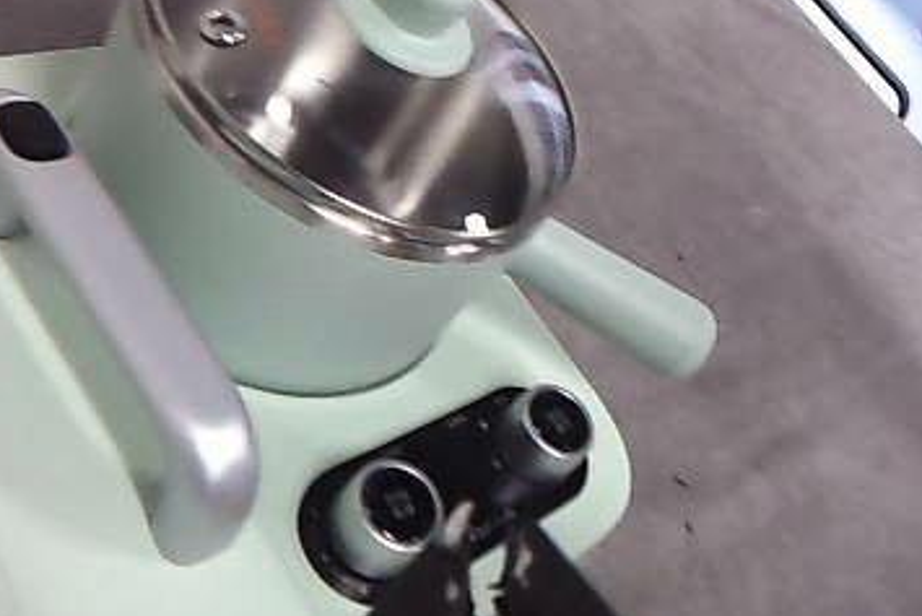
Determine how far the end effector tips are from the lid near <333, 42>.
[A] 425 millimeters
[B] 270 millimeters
[B]
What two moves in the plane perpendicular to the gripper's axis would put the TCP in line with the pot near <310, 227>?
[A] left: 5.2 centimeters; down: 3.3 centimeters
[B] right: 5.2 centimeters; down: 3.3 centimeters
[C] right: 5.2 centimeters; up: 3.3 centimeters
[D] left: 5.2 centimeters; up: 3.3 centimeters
[A]
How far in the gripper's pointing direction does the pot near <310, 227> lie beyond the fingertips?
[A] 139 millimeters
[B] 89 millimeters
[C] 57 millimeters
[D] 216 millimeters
[D]
